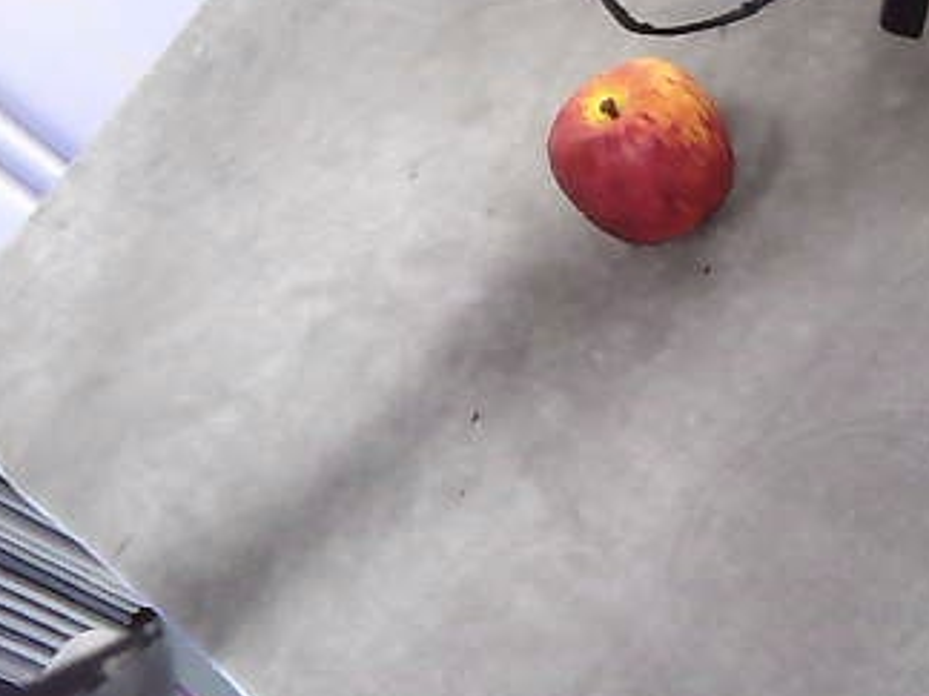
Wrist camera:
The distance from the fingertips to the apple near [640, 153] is 40.4 centimeters.
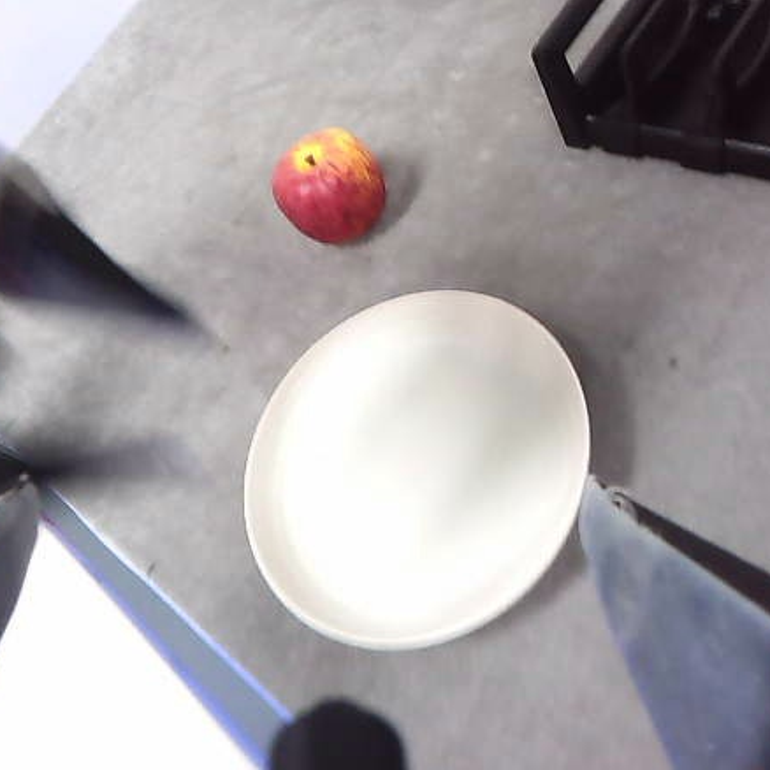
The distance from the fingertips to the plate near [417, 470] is 31.5 centimeters.
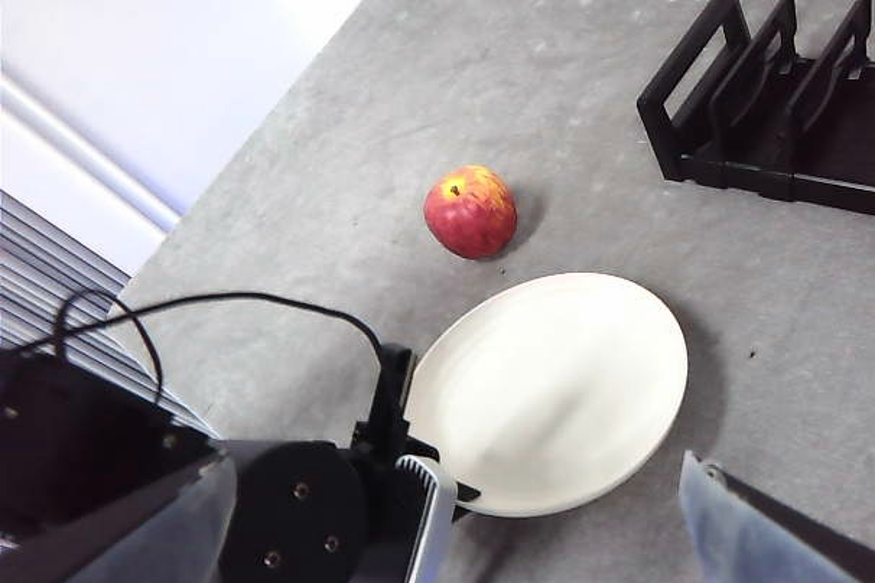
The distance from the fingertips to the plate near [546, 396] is 31.8 centimeters.
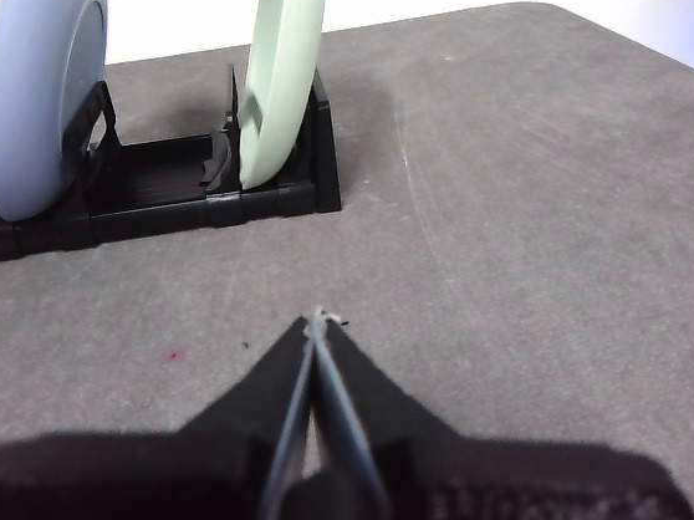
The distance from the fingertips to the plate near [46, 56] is 24.6 centimeters.
